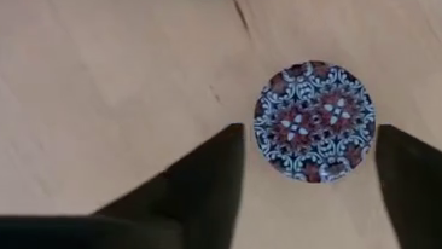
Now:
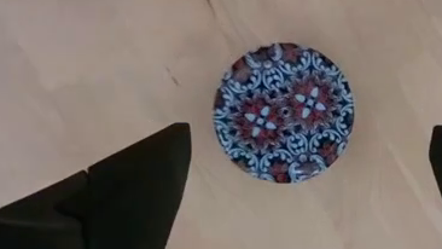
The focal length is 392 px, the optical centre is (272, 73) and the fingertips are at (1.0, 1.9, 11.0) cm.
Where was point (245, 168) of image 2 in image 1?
[281, 169]
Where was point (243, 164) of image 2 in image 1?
[279, 165]
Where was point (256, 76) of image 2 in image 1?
[291, 89]
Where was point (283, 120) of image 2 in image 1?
[314, 126]
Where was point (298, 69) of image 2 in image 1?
[327, 83]
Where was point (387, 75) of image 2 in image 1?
[403, 91]
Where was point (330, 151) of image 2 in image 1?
[354, 154]
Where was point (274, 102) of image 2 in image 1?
[306, 110]
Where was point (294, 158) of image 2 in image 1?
[323, 160]
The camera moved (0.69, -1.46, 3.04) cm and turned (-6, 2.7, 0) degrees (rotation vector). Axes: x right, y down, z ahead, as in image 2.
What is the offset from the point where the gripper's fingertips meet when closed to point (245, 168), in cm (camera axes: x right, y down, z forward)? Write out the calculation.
Match in image 1: (281, 169)
Lens distortion: small
Corrected for the turn = (281, 169) rotated by (6, -2.7, 0) degrees = (263, 126)
Parallax in y = 126 − 168 = -42 px
Pixels from centre = 126 − 73 = 53 px
Depth = (focal length × move down − pixels from centre × move ahead) / parallax = (392 × (-1.46) − 53 × 3.04) / (-42) = (-572.32 − 161.12) / (-42) = -733.44 / (-42) = 17.5 cm
Right of the camera = (x − centre x) × depth / focal length = (245 − 272) × 17.5 / 392 = -1.2 cm
Down from the camera = (y − centre y) × depth / focal length = (168 − 73) × 17.5 / 392 = 4.2 cm
Offset = (right, down, depth) − fingertips = (-1.2, 4.2, 17.5) − (1.0, 1.9, 11.0) = (-2.2, 2.3, 6.5) cm
Between the fingers? no
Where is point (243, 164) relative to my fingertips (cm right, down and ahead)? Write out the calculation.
Match in image 1: (279, 165)
Lens distortion: small
Corrected for the turn = (279, 165) rotated by (6, -2.7, 0) degrees = (261, 123)
Parallax in y = 123 − 164 = -41 px
Pixels from centre = 123 − 73 = 50 px
Depth = (focal length × move down − pixels from centre × move ahead) / parallax = (392 × (-1.46) − 50 × 3.04) / (-41) = (-572.32 − 152) / (-41) = -724.32 / (-41) = 17.7 cm
Right of the camera = (x − centre x) × depth / focal length = (243 − 272) × 17.7 / 392 = -1.3 cm
Down from the camera = (y − centre y) × depth / focal length = (164 − 73) × 17.7 / 392 = 4.1 cm
Offset = (right, down, depth) − fingertips = (-1.3, 4.1, 17.7) − (1.0, 1.9, 11.0) = (-2.3, 2.2, 6.7) cm
Between the fingers? no
